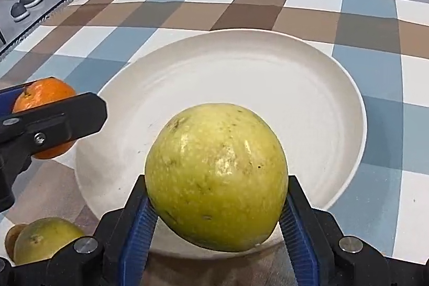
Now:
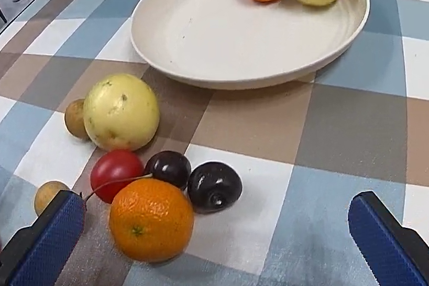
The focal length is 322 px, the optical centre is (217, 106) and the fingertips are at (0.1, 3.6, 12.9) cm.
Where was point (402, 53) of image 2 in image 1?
[398, 197]
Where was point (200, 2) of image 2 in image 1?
[166, 96]
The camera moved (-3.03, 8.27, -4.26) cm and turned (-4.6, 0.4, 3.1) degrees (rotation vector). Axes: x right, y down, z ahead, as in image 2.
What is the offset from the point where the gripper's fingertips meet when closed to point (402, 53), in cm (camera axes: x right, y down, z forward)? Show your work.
Same point in image 1: (398, 197)
Lens distortion: too large to triangulate
Estimated depth ≈ 23.1 cm
Right of the camera ≈ 15.2 cm
Down from the camera ≈ -4.4 cm
Offset = (right, down, depth) - fingertips = (15.2, -4.4, 23.1) - (0.1, 3.6, 12.9) = (15.1, -8.0, 10.2) cm
Would the fingertips close on that exact spot? no
